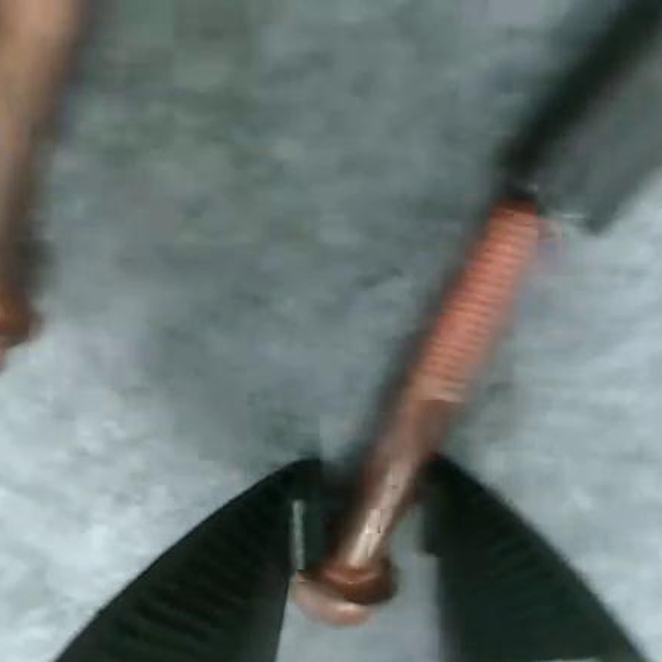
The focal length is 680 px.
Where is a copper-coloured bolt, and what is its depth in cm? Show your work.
Position in the image: (356, 576)
Opposite edges: (327, 620), (539, 219)
Size in pixels = √((539 − 327)² + (620 − 219)²) = 454 px
True size ≈ 7.2 cm
Depth = focal length × true size / size in pixels = 680 × 7.2 / 454 = 10.8 cm
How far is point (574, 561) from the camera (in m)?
0.133
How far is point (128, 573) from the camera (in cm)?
13.0
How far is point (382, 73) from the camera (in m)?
0.089
